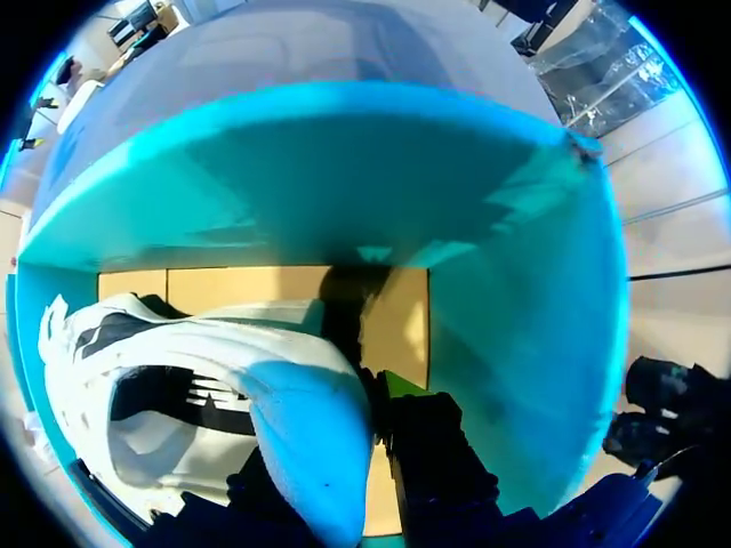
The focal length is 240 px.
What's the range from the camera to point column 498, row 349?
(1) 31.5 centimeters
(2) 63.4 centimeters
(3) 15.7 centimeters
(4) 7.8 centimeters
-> 4
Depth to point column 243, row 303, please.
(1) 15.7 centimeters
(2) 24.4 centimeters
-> 1
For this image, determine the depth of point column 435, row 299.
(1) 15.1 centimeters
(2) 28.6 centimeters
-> 1
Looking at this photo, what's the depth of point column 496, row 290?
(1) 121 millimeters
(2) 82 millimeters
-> 2
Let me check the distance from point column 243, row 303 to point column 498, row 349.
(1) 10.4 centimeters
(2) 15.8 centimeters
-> 2
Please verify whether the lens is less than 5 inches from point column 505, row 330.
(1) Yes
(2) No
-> 1
